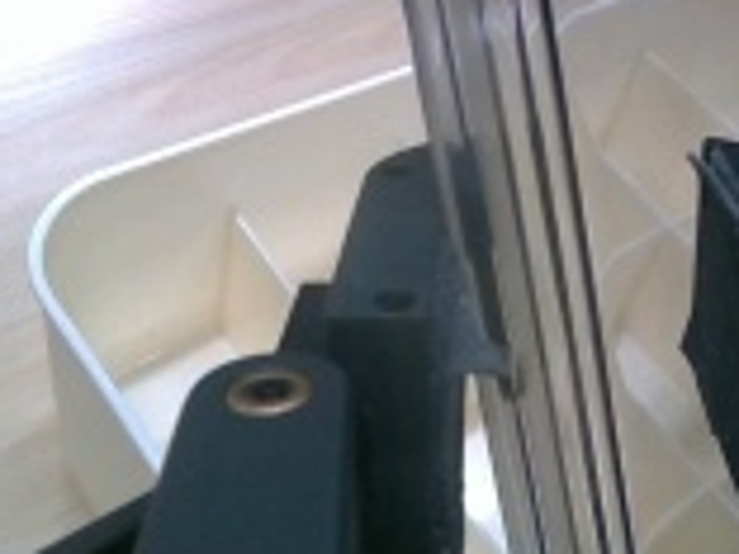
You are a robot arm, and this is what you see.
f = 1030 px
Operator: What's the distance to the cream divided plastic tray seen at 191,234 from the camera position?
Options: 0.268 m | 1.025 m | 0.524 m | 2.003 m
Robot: 0.268 m
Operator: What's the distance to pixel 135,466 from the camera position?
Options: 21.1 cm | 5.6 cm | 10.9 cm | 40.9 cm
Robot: 21.1 cm
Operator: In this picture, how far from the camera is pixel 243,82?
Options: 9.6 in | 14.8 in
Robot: 14.8 in
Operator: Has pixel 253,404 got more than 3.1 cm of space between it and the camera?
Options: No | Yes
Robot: Yes
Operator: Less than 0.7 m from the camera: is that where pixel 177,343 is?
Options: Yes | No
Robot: Yes
